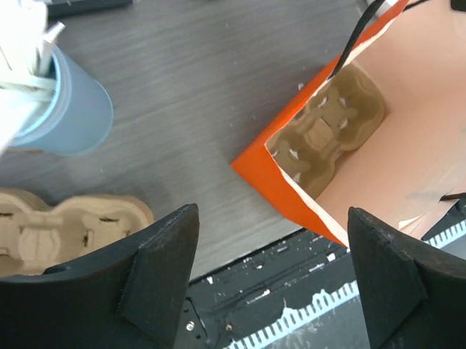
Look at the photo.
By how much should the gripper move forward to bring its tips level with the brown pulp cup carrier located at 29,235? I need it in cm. 7.3 centimetres.
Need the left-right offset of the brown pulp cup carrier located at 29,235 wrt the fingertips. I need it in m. Left 0.246 metres.
